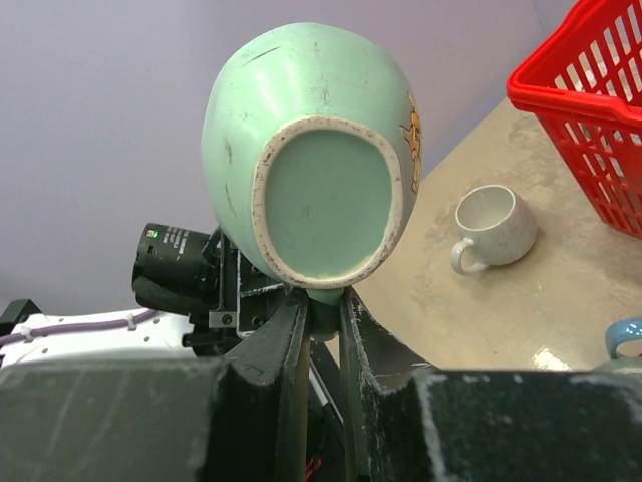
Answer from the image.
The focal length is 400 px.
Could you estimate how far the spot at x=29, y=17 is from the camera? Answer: Approximately 48.0cm.
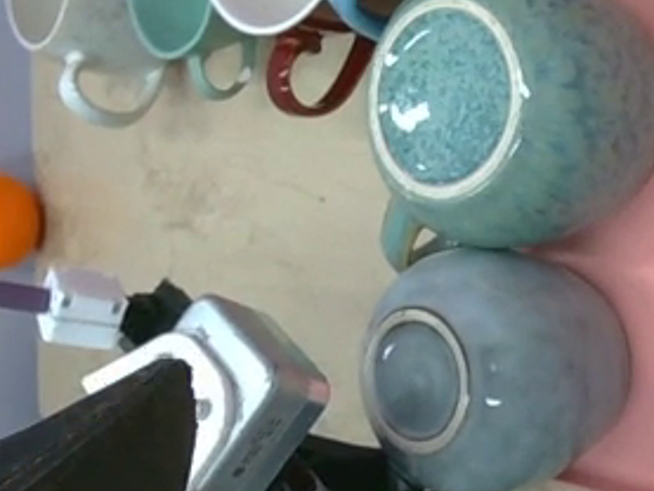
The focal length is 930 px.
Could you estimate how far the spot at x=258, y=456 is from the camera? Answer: Approximately 24.5cm.
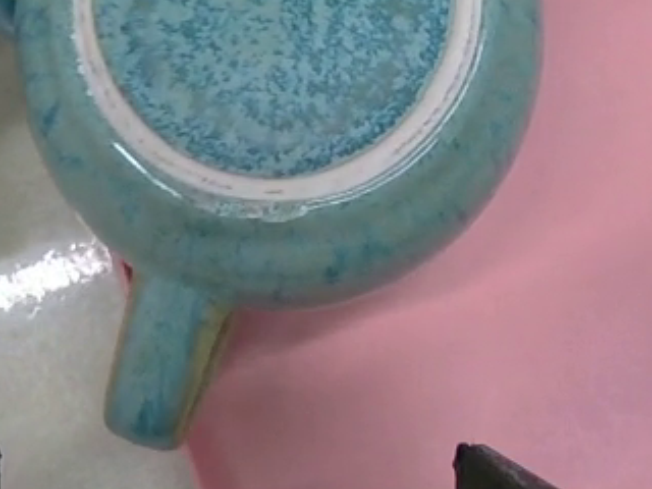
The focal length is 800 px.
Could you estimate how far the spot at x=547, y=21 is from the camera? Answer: Approximately 22.8cm.
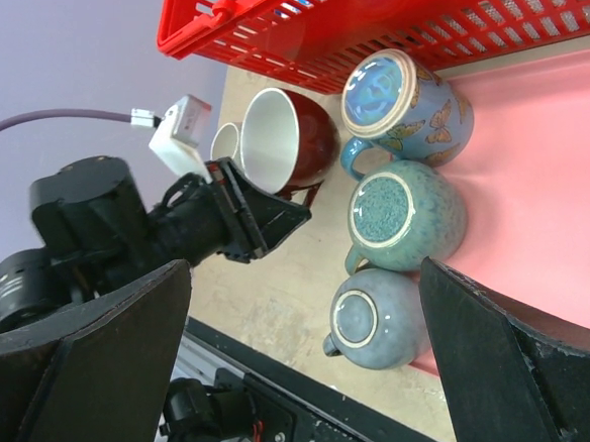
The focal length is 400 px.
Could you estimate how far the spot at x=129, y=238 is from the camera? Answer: Approximately 30.0cm.
